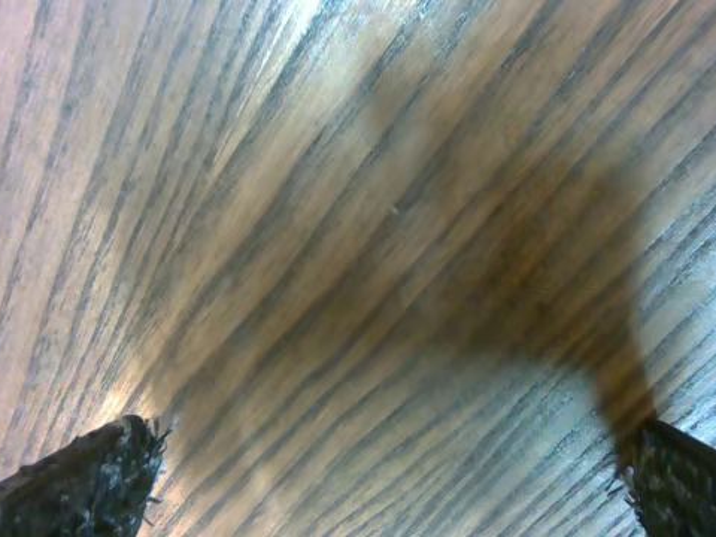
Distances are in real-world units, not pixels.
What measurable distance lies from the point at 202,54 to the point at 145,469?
7.5cm

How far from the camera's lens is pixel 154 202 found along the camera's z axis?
9.5cm

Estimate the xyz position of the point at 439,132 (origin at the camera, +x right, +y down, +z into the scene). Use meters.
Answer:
(0.013, -0.022, 0.079)

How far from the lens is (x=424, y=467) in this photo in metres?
0.105

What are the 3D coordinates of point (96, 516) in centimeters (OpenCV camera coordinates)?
(-4.3, 4.1, 8.4)

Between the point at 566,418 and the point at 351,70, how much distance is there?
7.6cm

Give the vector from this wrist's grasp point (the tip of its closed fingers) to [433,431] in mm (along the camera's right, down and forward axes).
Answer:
(7, 0, 6)

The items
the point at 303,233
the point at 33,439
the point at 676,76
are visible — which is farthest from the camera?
the point at 33,439

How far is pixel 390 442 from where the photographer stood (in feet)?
0.341

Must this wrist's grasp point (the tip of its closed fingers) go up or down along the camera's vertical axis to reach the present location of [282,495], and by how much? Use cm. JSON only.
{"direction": "down", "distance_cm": 2.0}

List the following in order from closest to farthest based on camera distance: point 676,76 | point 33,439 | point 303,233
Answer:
1. point 676,76
2. point 303,233
3. point 33,439

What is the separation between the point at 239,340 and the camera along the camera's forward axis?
0.102 m

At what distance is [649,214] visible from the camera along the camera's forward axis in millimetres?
76

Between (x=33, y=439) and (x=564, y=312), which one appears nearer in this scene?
(x=564, y=312)

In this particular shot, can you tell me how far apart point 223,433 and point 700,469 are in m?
0.094

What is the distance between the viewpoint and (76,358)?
0.113 meters

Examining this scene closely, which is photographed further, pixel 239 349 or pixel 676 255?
pixel 239 349

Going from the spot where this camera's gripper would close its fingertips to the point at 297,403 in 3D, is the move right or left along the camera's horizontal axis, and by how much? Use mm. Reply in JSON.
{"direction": "left", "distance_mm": 21}

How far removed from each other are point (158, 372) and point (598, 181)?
0.317 ft

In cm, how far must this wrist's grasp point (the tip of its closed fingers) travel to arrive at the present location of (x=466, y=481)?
2.1

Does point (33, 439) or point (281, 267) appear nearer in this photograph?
point (281, 267)

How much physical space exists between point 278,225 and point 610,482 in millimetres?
86

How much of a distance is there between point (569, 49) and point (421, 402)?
0.069 m

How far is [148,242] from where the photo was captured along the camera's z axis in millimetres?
98

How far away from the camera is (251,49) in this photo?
8.0 centimetres

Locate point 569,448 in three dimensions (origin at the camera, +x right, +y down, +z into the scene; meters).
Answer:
(0.043, 0.037, 0.095)

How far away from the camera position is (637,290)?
3.18 inches
